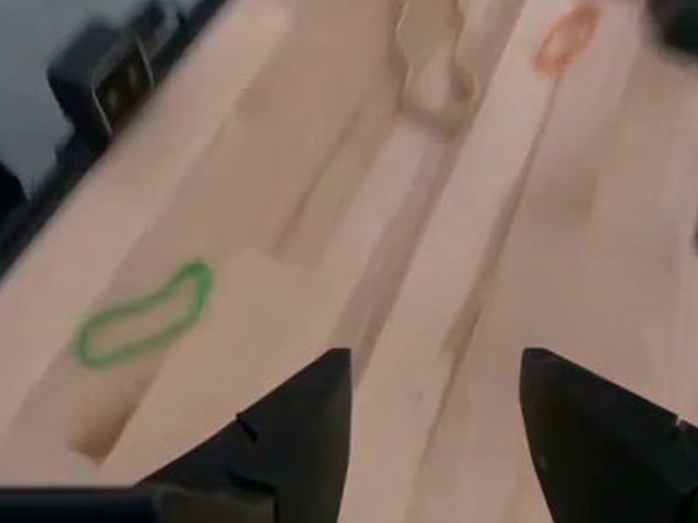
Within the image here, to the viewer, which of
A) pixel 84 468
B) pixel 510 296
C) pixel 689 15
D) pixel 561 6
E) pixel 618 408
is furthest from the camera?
pixel 561 6

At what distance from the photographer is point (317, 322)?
1.029 ft

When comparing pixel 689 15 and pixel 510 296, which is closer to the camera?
pixel 689 15

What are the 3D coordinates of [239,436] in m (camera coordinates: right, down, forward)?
(-0.013, 0.021, 0.071)

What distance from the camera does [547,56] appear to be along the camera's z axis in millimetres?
423

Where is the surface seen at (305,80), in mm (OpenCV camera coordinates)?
(-28, -117, 380)

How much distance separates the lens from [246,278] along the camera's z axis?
1.044 feet

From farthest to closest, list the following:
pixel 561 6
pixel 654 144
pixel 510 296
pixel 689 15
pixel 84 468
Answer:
pixel 561 6 → pixel 654 144 → pixel 510 296 → pixel 84 468 → pixel 689 15

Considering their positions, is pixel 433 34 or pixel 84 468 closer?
pixel 84 468

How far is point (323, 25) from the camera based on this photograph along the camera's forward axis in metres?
0.402

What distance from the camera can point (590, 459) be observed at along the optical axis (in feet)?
0.251

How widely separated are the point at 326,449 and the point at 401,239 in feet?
0.871

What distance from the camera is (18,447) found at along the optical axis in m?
0.269

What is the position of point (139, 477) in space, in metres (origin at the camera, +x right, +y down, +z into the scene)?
(-0.096, 0.100, 0.270)

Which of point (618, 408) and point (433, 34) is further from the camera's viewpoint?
point (433, 34)

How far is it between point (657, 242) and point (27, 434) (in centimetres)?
37.4

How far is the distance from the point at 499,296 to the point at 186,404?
0.182 meters

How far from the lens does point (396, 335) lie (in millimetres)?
317

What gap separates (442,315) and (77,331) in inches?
7.48

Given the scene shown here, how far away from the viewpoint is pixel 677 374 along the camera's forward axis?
13.02 inches

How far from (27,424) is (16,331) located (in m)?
0.046

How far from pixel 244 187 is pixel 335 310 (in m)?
0.090

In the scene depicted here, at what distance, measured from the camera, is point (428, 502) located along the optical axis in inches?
11.13
